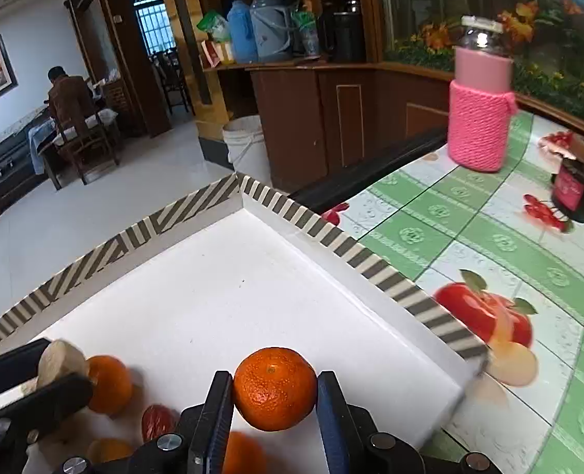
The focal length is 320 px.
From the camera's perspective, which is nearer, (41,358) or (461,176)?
(41,358)

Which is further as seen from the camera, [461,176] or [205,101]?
[205,101]

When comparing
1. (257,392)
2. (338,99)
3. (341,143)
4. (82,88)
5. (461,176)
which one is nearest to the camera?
(257,392)

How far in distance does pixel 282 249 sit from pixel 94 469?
0.192m

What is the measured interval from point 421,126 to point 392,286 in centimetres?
122.7

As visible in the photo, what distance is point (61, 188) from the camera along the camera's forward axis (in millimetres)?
2749

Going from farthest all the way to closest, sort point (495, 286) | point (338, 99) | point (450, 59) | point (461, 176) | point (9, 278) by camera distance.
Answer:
1. point (9, 278)
2. point (338, 99)
3. point (450, 59)
4. point (461, 176)
5. point (495, 286)

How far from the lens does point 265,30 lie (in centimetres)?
122.6

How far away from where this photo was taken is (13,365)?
0.321 ft

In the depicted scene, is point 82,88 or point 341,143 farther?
point 82,88

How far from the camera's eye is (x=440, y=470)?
6.0 cm

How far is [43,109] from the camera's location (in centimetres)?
322.0

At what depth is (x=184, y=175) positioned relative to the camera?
223.3cm

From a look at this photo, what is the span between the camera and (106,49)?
3.287 meters

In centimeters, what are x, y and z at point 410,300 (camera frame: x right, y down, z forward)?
(6.4, 3.2, 16.0)

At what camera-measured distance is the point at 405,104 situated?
3.877ft

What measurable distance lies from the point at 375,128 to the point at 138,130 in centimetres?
299.8

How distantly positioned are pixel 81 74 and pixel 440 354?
5.109 meters

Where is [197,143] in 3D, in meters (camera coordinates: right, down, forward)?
(-0.832, -0.879, 2.749)

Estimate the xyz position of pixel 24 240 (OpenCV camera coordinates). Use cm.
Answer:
(-227.8, -10.8, 204.8)

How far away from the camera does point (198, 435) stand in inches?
2.79

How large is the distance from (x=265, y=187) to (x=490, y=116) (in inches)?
10.50

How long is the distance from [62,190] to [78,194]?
449mm
